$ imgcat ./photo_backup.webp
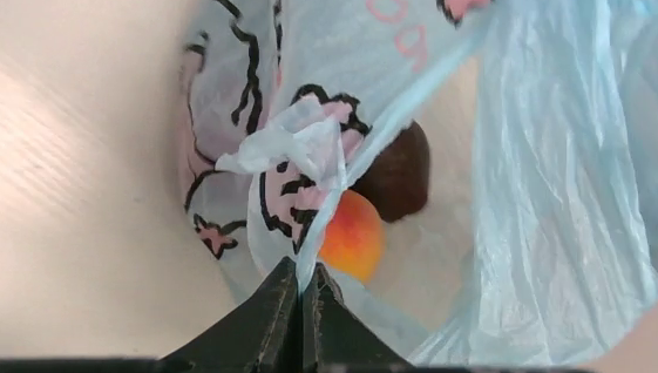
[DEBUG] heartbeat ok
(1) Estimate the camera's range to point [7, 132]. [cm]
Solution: 28.2 centimeters
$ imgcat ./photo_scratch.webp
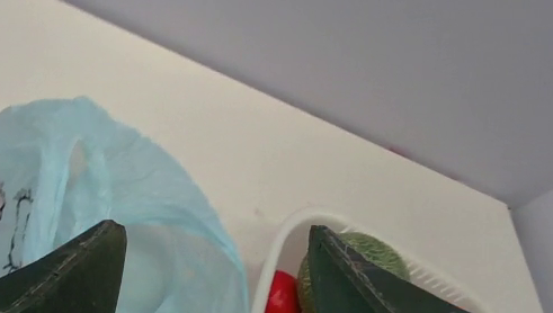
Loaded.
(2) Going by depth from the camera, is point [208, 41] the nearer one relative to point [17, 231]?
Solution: no
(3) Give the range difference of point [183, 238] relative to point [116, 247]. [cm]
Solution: 29.5 centimeters
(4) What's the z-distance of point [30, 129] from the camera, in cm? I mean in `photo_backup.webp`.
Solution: 28.9 centimeters
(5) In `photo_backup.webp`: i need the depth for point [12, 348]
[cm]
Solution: 27.5 centimeters
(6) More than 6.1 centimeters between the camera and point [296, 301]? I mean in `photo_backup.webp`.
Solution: yes
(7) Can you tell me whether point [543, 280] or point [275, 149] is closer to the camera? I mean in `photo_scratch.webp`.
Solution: point [275, 149]
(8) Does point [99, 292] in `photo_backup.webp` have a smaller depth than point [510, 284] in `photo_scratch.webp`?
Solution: yes
